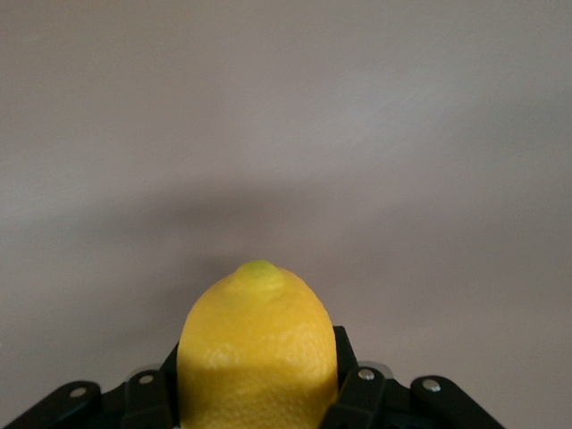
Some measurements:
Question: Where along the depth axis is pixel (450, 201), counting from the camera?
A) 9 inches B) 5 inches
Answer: A)

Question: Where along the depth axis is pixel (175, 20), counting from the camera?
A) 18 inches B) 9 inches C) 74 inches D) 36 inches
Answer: B)

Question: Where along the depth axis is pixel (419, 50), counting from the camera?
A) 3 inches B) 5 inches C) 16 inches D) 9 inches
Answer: D)

